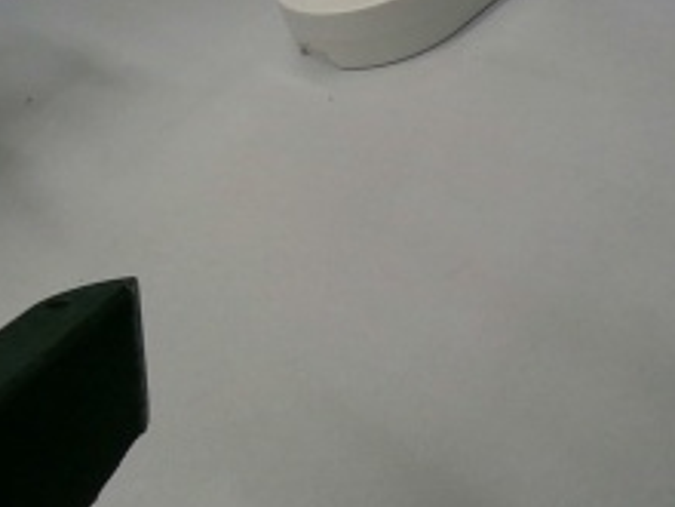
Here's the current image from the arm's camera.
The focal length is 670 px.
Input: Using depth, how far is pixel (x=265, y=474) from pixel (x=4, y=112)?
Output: Roughly 30.7 centimetres
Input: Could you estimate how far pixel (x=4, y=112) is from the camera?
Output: Roughly 40.2 centimetres
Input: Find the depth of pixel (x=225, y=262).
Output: Roughly 25.4 centimetres
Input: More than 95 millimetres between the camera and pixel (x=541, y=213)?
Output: Yes
